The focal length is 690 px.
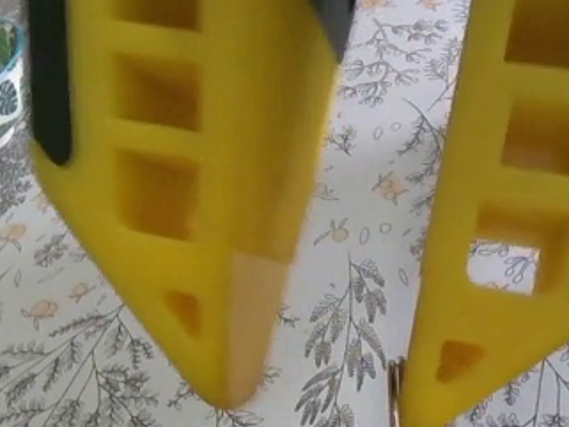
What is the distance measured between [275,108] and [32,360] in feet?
0.933

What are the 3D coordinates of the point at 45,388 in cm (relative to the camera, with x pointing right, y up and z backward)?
(-10.4, -7.8, -32.2)

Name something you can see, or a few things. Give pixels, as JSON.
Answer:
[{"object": "keyring", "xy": [394, 413]}]

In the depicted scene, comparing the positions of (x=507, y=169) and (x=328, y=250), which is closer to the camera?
(x=507, y=169)

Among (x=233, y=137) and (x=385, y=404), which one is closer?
(x=233, y=137)

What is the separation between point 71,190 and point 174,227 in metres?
0.012

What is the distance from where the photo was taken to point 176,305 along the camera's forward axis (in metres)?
0.085

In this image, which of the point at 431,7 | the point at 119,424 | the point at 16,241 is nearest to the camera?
the point at 119,424

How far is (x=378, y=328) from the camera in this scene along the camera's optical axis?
29.6 cm

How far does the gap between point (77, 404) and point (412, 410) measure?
0.261 m

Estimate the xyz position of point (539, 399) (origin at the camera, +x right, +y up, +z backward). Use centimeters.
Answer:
(9.8, -7.2, -25.2)

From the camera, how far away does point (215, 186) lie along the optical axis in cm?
7.9

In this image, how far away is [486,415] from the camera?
9.98 inches

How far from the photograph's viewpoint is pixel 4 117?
0.446m

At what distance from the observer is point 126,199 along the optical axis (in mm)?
84

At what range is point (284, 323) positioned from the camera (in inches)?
12.32

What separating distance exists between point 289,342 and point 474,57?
0.247 m

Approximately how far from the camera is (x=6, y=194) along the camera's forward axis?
437 mm
